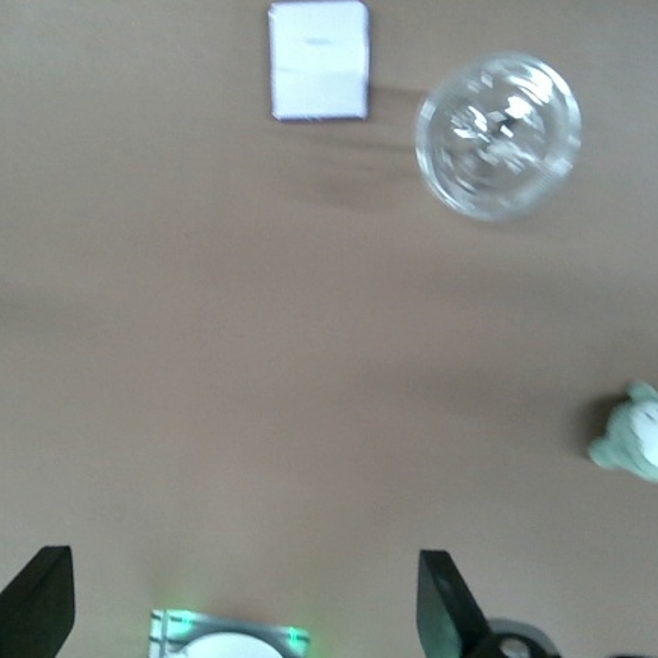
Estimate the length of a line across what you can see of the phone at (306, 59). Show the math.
Real size ≈ 7.9 cm
Endpoints: (271, 61), (369, 58)
Size in the image = √((369 - 271)² + (61 - 58)²) = 98 px
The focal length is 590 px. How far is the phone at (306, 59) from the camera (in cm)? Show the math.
Distance from the camera = focal length × real size / size in the image = 590 × 7.9 / 98 = 47.6 cm
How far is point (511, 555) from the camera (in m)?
0.669
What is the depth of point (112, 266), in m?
0.552
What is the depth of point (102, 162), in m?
0.517
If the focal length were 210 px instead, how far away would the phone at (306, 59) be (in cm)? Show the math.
Distance from the camera = focal length × real size / size in the image = 210 × 7.9 / 98 = 16.9 cm
